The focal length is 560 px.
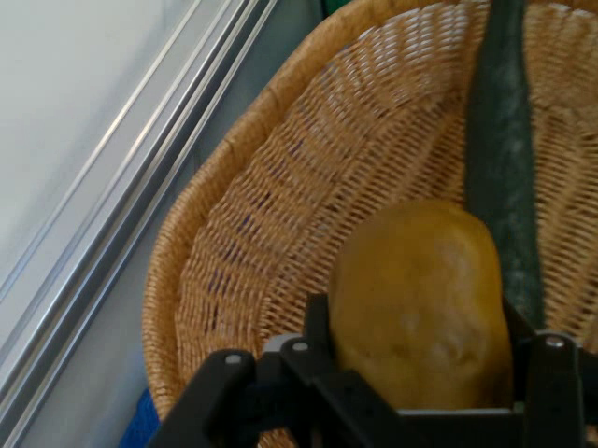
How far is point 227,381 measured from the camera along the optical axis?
12.3 cm

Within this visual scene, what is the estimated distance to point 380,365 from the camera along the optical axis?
5.74 inches

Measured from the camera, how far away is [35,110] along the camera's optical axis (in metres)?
0.45

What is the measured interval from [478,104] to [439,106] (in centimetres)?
8.7

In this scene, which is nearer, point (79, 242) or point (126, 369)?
point (79, 242)

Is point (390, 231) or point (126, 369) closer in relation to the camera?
point (390, 231)

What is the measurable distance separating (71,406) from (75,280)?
11.5cm

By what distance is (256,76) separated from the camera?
0.63 meters

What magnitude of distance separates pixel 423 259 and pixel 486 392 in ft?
0.12

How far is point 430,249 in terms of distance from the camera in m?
0.15

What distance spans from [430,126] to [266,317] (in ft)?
0.57

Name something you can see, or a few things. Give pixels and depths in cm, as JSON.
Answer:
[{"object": "potato", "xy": [420, 303], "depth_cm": 14.7}, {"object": "cucumber", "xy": [505, 160], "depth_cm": 29.0}]

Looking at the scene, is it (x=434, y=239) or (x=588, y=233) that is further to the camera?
(x=588, y=233)

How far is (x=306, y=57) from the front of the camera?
353 mm

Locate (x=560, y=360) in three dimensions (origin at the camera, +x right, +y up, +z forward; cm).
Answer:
(5.7, -3.0, 12.5)

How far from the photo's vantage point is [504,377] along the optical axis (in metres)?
0.14

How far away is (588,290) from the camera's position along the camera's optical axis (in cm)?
32.1

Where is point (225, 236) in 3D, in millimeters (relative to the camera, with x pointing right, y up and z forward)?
(-44, -8, 339)
